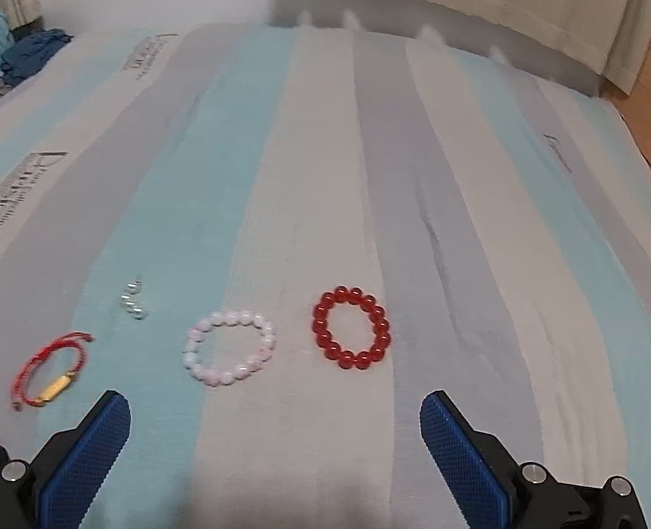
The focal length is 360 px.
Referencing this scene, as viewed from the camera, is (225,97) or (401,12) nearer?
(225,97)

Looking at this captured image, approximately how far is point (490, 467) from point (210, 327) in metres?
0.254

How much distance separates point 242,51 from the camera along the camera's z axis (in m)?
0.753

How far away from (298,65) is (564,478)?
840 mm

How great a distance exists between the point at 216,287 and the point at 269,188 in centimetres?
16.0

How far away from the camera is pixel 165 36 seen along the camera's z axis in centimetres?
79.0

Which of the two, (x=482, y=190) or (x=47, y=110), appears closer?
(x=482, y=190)

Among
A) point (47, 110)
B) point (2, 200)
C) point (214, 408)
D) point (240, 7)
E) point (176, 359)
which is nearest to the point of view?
point (214, 408)

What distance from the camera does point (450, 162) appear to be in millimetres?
537

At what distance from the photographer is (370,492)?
0.220 metres

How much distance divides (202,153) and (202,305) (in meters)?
0.262

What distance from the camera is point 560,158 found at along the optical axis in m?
0.661

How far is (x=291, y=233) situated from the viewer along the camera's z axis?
1.243ft

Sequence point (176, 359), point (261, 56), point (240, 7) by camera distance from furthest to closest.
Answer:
point (240, 7)
point (261, 56)
point (176, 359)

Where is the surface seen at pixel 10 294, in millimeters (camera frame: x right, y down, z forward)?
(-327, 24, 272)

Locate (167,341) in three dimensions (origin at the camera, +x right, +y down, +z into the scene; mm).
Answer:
(-130, 62, 274)

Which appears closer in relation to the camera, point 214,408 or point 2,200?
point 214,408

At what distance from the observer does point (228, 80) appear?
2.127ft

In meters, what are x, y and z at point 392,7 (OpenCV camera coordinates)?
(0.229, -0.786, 0.892)

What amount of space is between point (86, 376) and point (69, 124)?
0.544 metres

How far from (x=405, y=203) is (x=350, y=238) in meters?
0.106

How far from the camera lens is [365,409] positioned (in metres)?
0.263

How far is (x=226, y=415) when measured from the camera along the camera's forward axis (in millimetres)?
242
